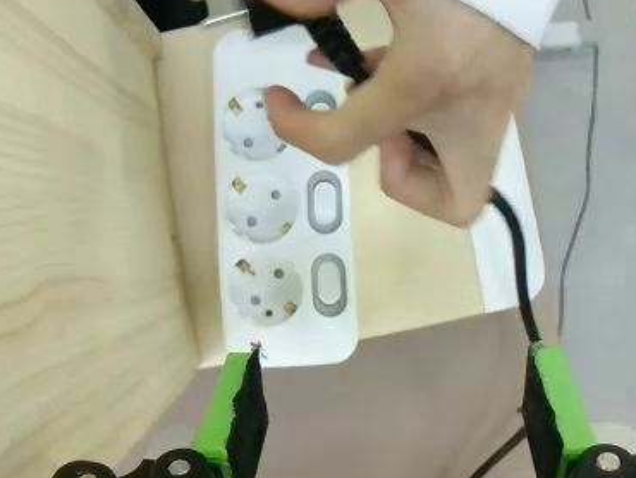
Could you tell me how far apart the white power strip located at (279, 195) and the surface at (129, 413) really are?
13.8 cm
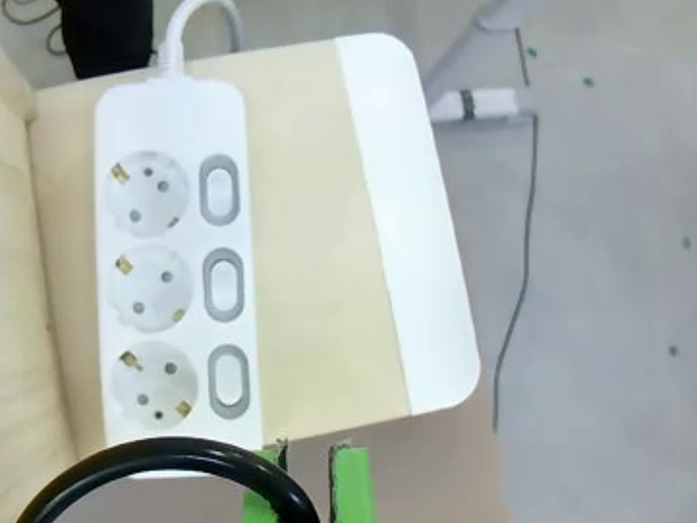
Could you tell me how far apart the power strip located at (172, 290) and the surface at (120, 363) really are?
3.9 cm
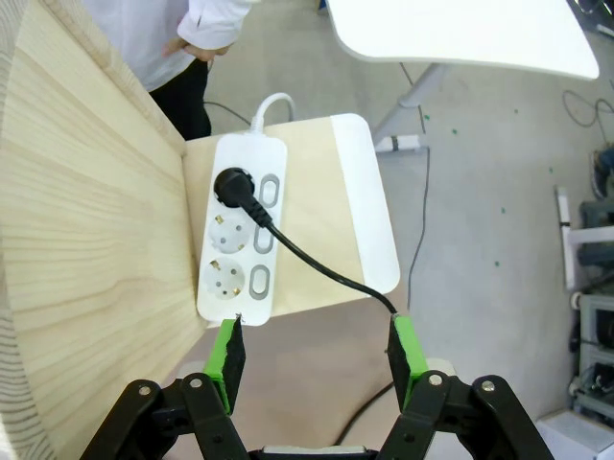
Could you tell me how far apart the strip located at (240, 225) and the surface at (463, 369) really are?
140.2 cm
